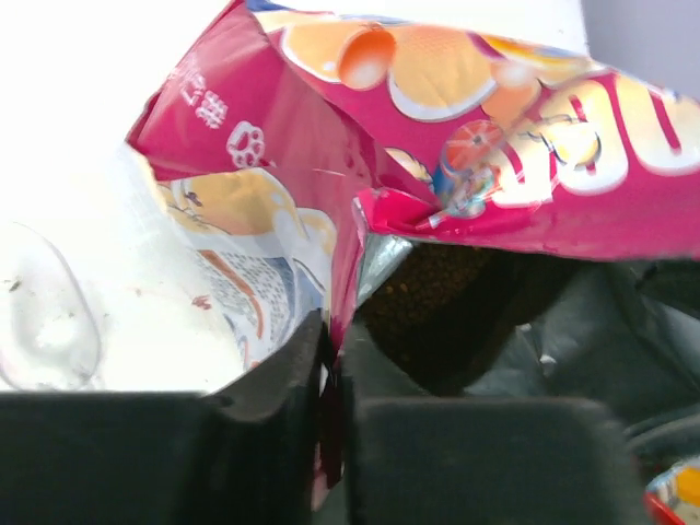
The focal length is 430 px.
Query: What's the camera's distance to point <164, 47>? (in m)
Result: 0.320 m
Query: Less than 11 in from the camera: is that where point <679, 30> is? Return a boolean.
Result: False
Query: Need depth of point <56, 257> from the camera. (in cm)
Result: 30.5 cm
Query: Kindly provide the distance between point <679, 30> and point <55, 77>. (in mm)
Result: 641 mm
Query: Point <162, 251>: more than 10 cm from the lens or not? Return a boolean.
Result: True
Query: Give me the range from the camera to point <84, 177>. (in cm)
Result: 30.7 cm
